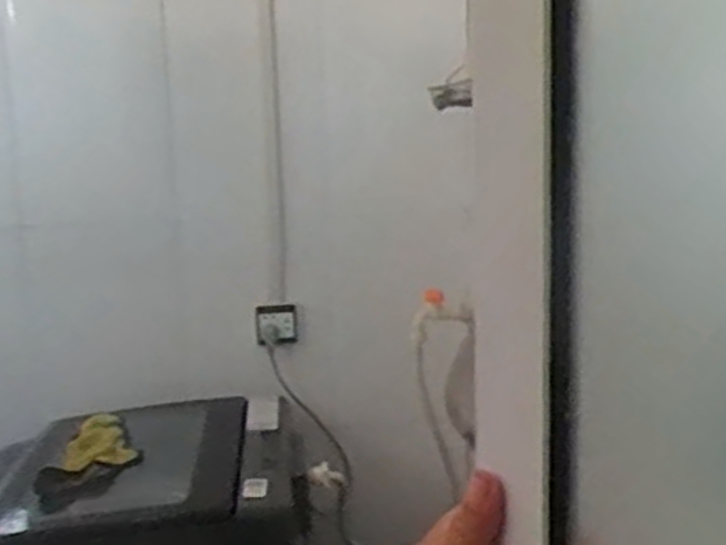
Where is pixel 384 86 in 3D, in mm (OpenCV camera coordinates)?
(38, -325, 1645)

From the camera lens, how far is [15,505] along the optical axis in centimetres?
138.6

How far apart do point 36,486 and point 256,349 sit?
50.7cm

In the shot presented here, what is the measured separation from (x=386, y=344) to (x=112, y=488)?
56.8cm

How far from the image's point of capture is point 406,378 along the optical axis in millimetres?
1713

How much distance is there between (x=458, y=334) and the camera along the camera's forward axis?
160.9 centimetres

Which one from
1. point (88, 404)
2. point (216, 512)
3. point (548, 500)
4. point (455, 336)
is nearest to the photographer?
point (548, 500)

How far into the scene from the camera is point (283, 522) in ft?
4.403

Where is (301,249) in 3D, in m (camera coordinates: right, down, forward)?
(-0.113, -0.041, 1.719)

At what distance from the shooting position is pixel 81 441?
4.853 ft

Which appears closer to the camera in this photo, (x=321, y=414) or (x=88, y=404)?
(x=321, y=414)

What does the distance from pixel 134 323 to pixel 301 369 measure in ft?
1.159

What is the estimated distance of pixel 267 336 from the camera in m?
1.769

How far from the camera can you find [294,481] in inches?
58.10

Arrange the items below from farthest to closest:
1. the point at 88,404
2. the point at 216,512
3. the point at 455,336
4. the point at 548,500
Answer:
the point at 88,404 → the point at 455,336 → the point at 216,512 → the point at 548,500

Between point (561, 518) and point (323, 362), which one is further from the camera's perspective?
point (323, 362)

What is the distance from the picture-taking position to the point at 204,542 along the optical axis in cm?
133.4

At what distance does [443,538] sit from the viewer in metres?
0.436

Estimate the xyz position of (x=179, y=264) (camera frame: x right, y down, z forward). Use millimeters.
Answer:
(-347, -14, 1775)

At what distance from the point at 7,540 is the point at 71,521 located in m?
0.089

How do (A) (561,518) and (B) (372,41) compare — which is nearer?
(A) (561,518)

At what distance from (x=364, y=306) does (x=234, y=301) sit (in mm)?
251

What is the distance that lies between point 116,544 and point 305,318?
57.7 centimetres
